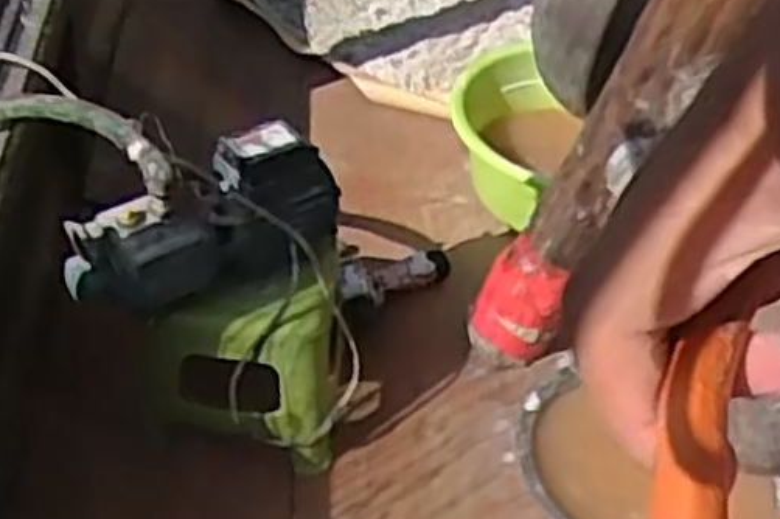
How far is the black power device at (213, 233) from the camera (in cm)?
142.2
